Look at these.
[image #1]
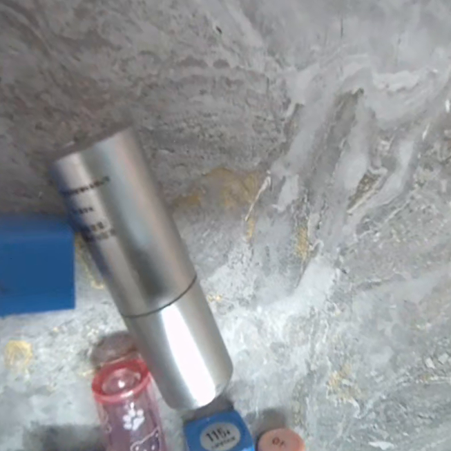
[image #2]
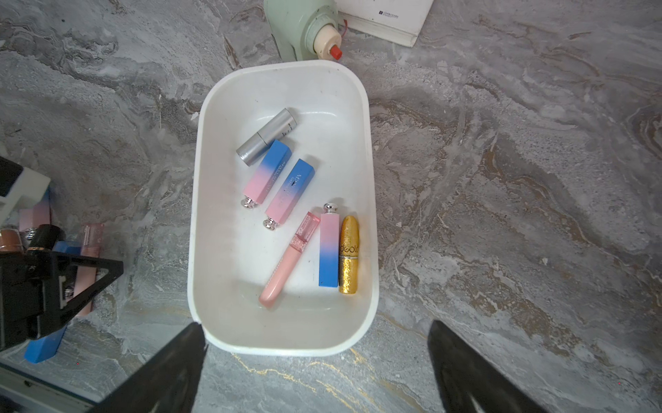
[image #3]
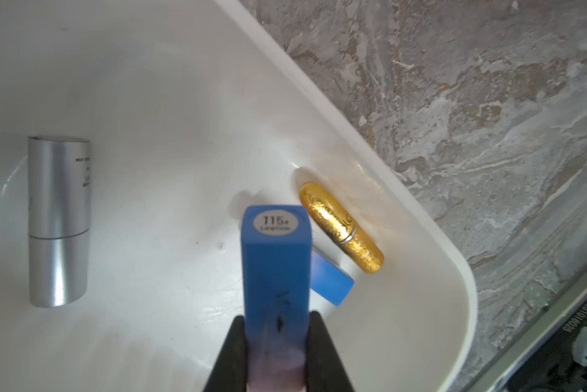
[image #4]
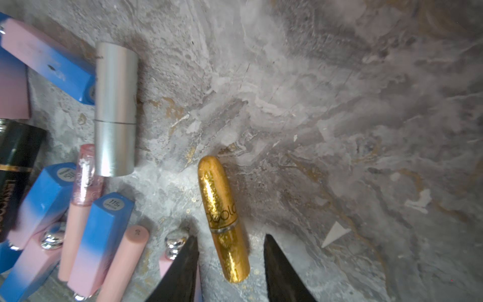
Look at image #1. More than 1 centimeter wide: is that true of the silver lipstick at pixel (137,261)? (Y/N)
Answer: Y
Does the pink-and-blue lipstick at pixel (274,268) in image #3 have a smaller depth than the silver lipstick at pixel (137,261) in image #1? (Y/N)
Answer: Y
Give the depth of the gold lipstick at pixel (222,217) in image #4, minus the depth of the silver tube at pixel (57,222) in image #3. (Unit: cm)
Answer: -3.7 centimeters
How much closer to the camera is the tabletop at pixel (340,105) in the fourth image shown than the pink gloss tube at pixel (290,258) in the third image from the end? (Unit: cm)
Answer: 15.2 centimeters
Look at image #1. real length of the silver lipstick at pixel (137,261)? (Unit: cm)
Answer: 7.4 centimeters
